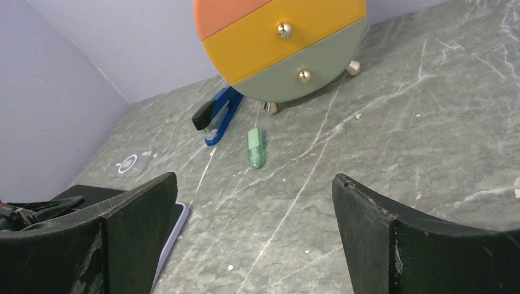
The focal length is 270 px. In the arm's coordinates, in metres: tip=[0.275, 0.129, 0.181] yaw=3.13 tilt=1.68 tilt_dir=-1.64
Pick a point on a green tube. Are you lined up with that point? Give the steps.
Green tube: pixel (255, 134)
Going straight down, the gripper lands at: (343, 283)
Error right in the image ≈ -0.092 m
Error up in the image ≈ 0.245 m
Image right, in the arm's axes = (cos(yaw), sin(yaw)) = (cos(3.13), sin(3.13)) = (-1.000, 0.012)
Image up, in the arm's axes = (-sin(yaw), cos(yaw)) = (-0.012, -1.000)
Move = error right * image right + error up * image up = -0.092 * (-1.000, 0.012) + 0.245 * (-0.012, -1.000) = (0.089, -0.246) m
New position = tip + move = (0.275, 0.129) + (0.089, -0.246) = (0.364, -0.117) m
Length of the move = sqrt(0.089^2 + (-0.246)^2) = 0.262 m
Lined up (within 0.02 m)? 0.262 >= 0.02, so no
